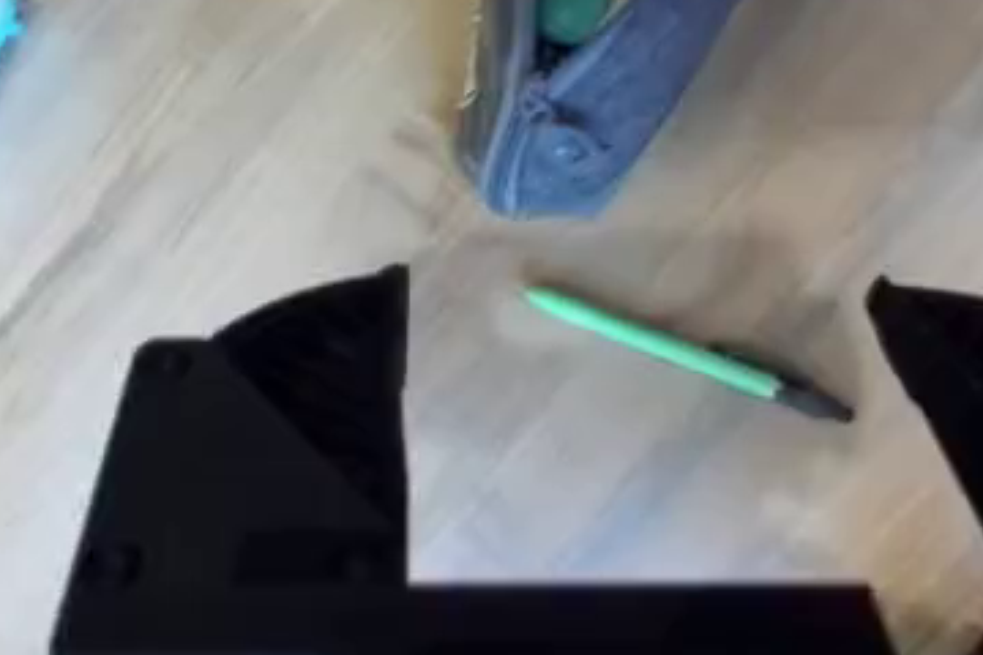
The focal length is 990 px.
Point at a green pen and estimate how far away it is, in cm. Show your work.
Pixel: (681, 353)
Opposite edges: (522, 294), (853, 415)
Size in pixels = √((853 - 522)² + (415 - 294)²) = 352 px
True size ≈ 15.0 cm
Depth = focal length · true size / size in pixels = 990 · 15.0 / 352 = 42.2 cm
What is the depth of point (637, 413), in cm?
44.5
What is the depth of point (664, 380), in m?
0.444
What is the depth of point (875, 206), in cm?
43.5
